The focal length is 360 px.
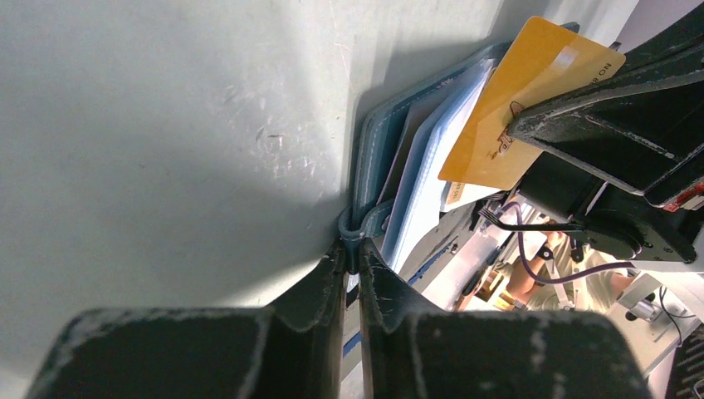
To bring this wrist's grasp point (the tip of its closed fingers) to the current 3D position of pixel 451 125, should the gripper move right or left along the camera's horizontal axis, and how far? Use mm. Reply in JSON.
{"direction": "right", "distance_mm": 36}

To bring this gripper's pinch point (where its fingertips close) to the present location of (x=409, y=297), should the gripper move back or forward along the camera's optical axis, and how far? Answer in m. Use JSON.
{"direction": "back", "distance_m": 0.065}

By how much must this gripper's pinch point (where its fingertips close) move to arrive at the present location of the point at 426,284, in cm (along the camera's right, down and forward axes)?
(6.9, 6.0, 18.6)

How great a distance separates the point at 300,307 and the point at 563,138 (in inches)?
6.39

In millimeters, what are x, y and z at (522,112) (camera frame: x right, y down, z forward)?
(81, -42, 172)

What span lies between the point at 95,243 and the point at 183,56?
0.125 feet

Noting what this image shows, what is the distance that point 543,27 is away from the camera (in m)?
0.145

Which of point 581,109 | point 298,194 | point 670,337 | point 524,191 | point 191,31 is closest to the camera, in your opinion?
point 191,31

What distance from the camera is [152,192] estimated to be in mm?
69

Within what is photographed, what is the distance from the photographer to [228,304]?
0.111 m

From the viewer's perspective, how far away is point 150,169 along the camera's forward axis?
6.6 centimetres

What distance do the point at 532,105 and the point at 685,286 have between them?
0.264m

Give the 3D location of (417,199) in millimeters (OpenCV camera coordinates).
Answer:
(24, 0, 135)

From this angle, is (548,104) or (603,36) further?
(603,36)

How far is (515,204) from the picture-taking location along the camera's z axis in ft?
1.253

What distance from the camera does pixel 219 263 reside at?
0.317 feet

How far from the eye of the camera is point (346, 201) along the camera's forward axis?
13.4 centimetres

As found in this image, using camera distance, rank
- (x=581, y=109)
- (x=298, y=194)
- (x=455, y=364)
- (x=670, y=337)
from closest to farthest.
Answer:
(x=455, y=364)
(x=298, y=194)
(x=581, y=109)
(x=670, y=337)

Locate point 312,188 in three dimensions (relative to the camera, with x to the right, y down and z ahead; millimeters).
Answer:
(-13, -4, 112)

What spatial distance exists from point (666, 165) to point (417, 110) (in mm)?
139

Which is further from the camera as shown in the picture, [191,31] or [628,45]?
[628,45]

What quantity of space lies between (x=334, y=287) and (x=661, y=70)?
16.9cm

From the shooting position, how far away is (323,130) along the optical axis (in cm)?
10.0

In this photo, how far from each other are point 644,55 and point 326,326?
0.191m

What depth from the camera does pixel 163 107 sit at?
6.2 cm

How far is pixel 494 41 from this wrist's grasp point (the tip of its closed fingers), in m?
0.112

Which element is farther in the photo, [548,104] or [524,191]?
[524,191]
